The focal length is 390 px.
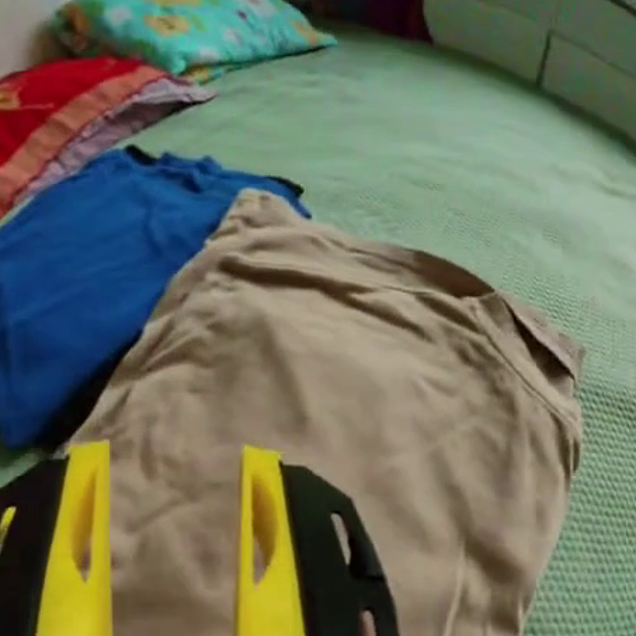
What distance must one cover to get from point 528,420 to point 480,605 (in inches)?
4.28

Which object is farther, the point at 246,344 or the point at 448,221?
the point at 448,221

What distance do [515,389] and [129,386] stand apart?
23.0 centimetres

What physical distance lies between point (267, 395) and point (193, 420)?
44 mm

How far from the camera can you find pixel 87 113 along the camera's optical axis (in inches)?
17.49

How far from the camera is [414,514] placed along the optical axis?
0.605 feet

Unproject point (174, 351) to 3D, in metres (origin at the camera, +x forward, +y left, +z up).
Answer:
(0.222, 0.083, -0.017)

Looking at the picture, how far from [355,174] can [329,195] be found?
0.179ft

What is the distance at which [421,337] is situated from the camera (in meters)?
0.25

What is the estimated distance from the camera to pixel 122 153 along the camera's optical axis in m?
0.38

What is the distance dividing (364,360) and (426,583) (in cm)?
12.7

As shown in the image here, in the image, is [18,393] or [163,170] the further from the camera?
[163,170]

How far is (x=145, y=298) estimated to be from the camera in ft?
0.79

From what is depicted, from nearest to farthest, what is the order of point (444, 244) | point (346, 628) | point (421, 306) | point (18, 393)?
point (346, 628), point (18, 393), point (421, 306), point (444, 244)

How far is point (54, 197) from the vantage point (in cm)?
31.6

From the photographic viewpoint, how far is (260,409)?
0.21 m

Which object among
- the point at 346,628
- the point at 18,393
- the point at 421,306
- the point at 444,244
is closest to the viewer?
the point at 346,628

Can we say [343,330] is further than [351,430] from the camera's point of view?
Yes

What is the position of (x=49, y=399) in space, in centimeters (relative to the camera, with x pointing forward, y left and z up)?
(19.2, 15.7, -4.0)

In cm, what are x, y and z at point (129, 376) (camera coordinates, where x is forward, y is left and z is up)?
(21.3, 11.0, -3.1)

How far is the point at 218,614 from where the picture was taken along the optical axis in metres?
0.14

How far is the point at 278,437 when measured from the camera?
0.20m

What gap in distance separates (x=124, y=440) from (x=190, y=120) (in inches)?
18.90
